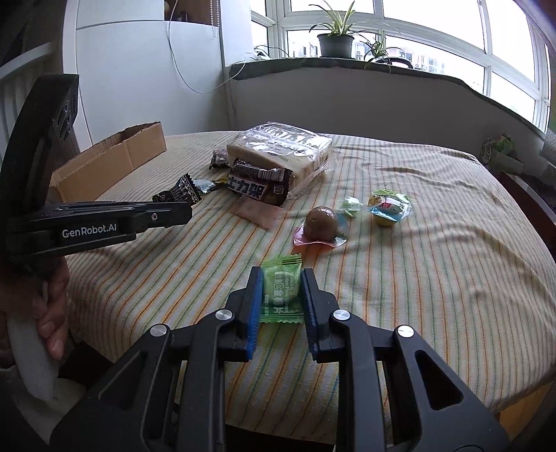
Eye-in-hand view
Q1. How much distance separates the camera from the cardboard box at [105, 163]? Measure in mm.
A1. The cardboard box at [105, 163] sits about 249mm away.

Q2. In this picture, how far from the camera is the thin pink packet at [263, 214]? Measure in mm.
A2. 179mm.

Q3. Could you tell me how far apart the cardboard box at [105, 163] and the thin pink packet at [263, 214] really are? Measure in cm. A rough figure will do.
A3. roughly 29cm

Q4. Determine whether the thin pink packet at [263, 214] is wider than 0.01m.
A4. yes

